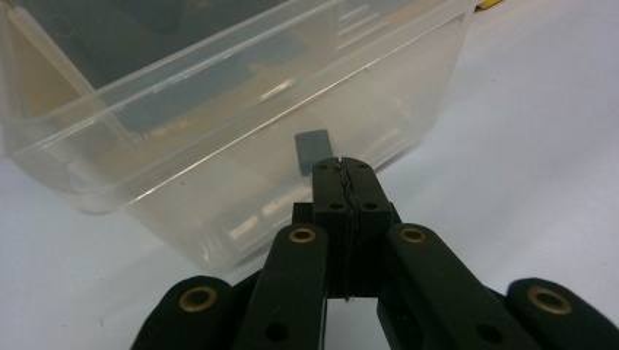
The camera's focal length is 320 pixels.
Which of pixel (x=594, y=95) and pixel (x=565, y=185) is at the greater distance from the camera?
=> pixel (x=594, y=95)
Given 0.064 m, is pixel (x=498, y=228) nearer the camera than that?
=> No
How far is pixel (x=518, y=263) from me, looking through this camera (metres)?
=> 0.125
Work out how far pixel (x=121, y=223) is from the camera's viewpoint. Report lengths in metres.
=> 0.158
